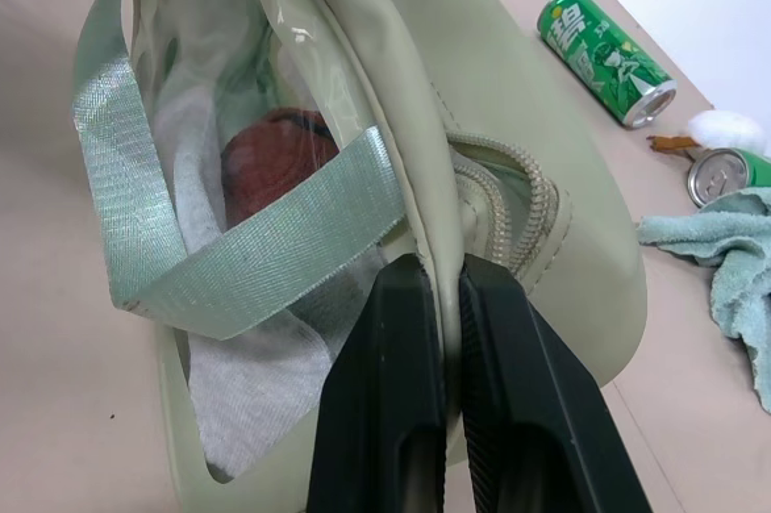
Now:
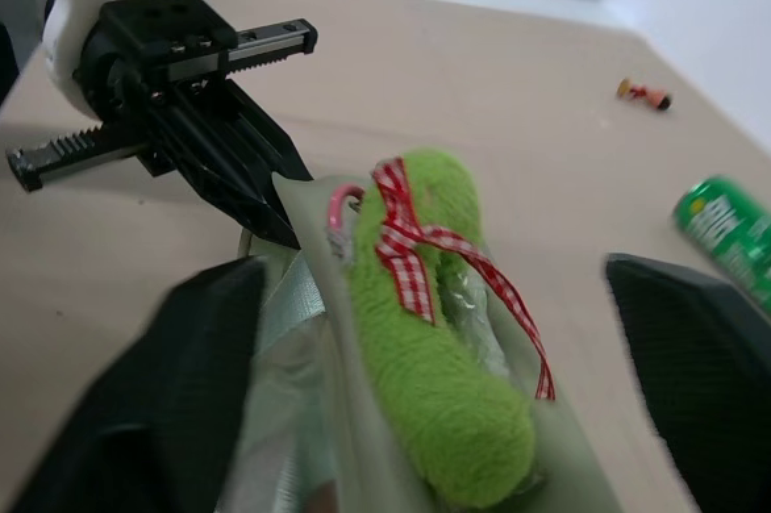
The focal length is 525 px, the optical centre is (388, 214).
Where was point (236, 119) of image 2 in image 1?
out of view
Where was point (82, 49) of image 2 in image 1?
out of view
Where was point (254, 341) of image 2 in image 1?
on the gripper
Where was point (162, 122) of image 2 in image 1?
out of view
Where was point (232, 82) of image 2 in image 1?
out of view
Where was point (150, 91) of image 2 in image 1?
out of view
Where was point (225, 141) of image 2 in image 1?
out of view
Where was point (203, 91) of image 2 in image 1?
out of view
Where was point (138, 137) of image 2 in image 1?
out of view
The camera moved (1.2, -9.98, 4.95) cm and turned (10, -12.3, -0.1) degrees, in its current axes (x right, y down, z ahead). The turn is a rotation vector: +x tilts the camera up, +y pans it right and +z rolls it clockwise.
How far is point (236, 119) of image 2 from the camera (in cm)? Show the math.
Match in image 1: out of view, so can't triangulate
Depth ≈ 17.7 cm
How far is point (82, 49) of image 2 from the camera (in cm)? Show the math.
Match in image 1: out of view, so can't triangulate
Depth ≈ 17.3 cm
